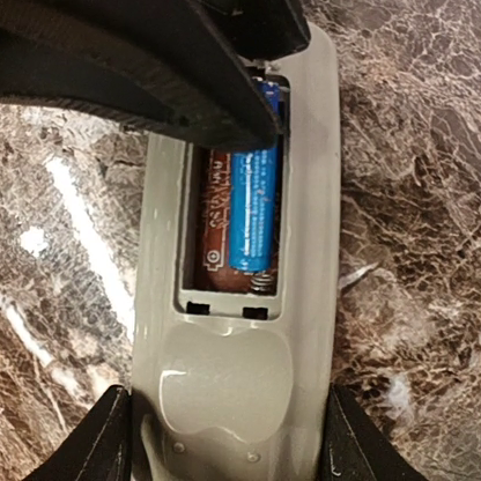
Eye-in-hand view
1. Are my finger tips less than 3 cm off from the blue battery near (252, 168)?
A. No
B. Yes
A. No
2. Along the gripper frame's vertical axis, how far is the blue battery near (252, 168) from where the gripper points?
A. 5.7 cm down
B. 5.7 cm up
B. 5.7 cm up
